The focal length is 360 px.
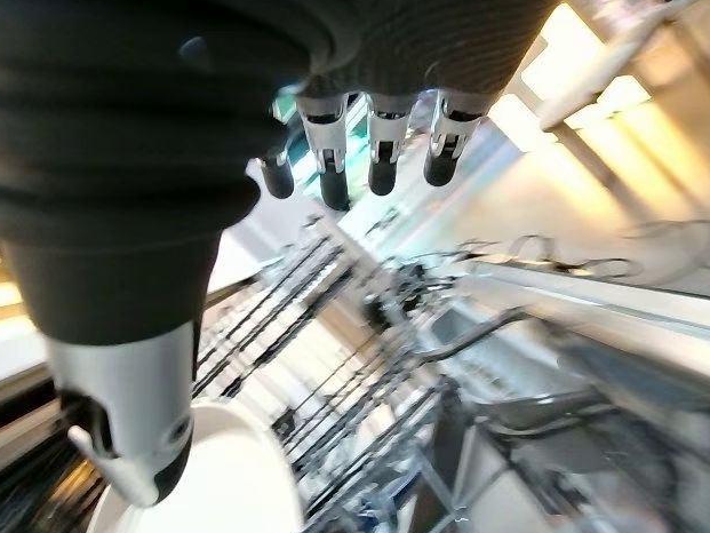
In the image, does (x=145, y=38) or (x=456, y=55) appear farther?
(x=456, y=55)

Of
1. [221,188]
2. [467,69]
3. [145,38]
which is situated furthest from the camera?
[467,69]

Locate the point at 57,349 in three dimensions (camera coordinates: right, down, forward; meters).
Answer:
(-0.060, 0.017, 0.069)

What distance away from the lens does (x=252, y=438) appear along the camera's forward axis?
234mm

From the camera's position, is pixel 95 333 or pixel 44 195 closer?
pixel 44 195

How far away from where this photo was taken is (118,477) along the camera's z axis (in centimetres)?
9.7

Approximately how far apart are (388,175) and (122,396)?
0.160m

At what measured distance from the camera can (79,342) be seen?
2.68 inches

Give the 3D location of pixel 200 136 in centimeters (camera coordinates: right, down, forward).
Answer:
(-2.3, -1.9, 5.3)

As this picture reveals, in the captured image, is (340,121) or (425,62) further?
(340,121)

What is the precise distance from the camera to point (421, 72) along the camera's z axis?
0.083 m

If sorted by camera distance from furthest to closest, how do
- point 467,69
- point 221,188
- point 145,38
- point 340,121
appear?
point 340,121 > point 467,69 > point 221,188 > point 145,38

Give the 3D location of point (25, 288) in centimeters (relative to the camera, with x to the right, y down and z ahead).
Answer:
(-5.8, 0.4, 6.1)

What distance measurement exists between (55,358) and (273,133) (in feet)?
0.214

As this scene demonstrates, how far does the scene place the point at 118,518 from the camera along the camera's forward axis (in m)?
0.242

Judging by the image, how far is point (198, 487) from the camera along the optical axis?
9.47 inches

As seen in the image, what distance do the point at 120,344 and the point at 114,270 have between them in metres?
0.021

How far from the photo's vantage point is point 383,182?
0.661 feet

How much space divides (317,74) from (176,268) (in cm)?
5.1

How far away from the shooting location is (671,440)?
214 millimetres

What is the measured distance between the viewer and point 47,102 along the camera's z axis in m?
0.041

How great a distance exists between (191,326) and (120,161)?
0.142 feet

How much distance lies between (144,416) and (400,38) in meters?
0.102
